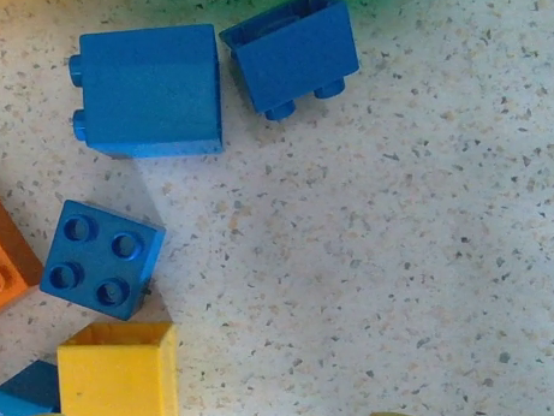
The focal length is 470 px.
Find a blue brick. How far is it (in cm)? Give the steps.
Position in the image: (295, 51)
Endpoints: (244, 78), (351, 30)
Apparent size = sqrt((351 - 244)^2 + (78 - 30)^2) = 117 px
Real size: about 3.1 cm
Distance from the camera = focal length * real size / apparent size = 470 * 3.1 / 117 = 12.5 cm
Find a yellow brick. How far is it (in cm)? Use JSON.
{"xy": [115, 367], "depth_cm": 14.1}
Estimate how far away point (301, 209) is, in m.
0.16
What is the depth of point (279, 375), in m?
0.17
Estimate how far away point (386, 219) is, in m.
0.16
